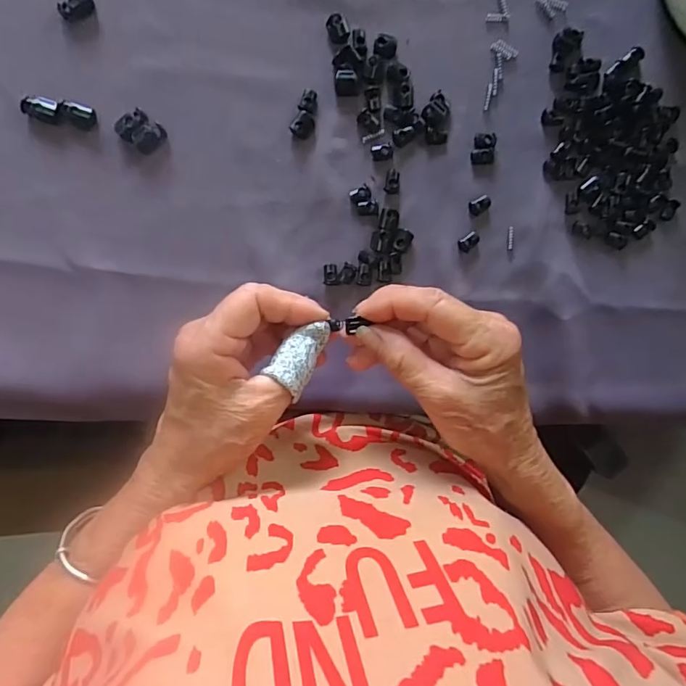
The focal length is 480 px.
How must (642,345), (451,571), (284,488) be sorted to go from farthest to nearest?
(642,345), (284,488), (451,571)

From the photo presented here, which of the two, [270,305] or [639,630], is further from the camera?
[639,630]

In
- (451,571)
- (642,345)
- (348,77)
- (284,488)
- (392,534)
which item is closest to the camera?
(451,571)

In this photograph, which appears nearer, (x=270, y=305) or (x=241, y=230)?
(x=270, y=305)

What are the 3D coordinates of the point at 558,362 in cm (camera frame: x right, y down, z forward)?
(15.3, 1.4, 33.8)

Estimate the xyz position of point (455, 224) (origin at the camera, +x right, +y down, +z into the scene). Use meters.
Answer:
(0.076, -0.081, 0.325)

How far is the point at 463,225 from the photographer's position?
0.33 m

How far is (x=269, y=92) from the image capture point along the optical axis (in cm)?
30.5

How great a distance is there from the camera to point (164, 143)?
0.30 meters

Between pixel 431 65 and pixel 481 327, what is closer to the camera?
pixel 481 327

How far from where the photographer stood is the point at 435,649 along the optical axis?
0.18m

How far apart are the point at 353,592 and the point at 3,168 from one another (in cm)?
31.6

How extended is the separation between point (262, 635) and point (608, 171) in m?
0.34

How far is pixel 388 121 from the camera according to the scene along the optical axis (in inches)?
12.32

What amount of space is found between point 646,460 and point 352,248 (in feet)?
2.92

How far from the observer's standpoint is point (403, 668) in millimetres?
170

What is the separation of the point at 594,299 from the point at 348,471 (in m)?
0.21

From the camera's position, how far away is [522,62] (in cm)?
31.8

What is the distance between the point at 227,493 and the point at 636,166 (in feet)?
1.12

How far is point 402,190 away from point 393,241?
0.116 feet

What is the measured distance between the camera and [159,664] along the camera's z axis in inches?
7.04

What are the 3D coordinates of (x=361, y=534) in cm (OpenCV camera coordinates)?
(0.9, 9.3, 23.2)

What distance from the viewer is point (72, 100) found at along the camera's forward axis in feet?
0.97
